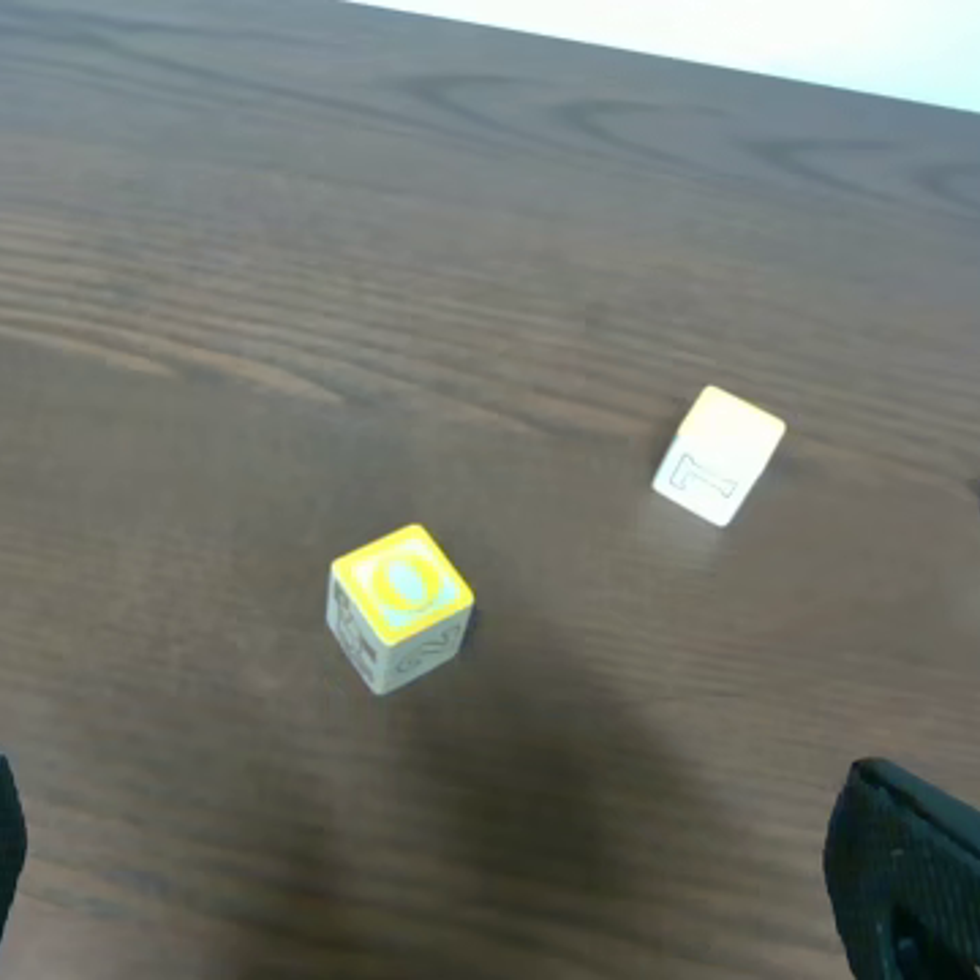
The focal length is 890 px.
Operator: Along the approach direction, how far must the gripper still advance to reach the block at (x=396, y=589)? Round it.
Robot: 13 centimeters in the pointing direction.
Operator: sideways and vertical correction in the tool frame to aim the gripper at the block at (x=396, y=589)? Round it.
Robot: Move the gripper 1 centimeter left and 6 centimeters down.
